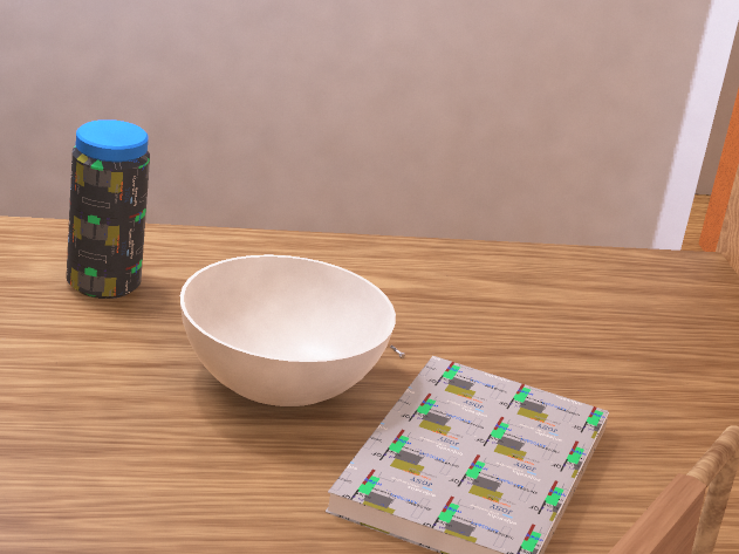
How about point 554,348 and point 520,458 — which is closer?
point 520,458

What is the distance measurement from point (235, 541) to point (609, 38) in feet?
2.655

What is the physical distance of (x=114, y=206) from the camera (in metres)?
1.320

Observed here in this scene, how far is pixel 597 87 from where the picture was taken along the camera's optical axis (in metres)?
1.675

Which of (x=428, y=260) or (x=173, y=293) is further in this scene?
(x=428, y=260)

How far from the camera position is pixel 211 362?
120.5 cm

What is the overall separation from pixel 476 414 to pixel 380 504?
0.161m

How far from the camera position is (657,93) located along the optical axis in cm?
169.0

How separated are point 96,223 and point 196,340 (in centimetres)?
18.5

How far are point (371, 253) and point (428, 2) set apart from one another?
0.285 meters

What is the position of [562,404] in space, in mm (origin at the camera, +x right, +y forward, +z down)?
(164, 1274, 108)

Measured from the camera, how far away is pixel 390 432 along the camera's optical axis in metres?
1.201

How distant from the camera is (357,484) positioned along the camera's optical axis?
1.133 m

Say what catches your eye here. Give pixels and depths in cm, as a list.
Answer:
- jar [108,209]: 132.0 cm
- book [471,467]: 117.2 cm
- bowl [285,327]: 133.0 cm

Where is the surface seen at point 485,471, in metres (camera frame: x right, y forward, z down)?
(0.090, 1.170, 0.151)

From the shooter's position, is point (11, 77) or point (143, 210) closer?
point (143, 210)

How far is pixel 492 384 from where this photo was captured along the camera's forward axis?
4.224 ft

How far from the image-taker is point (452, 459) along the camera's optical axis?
117.9 centimetres
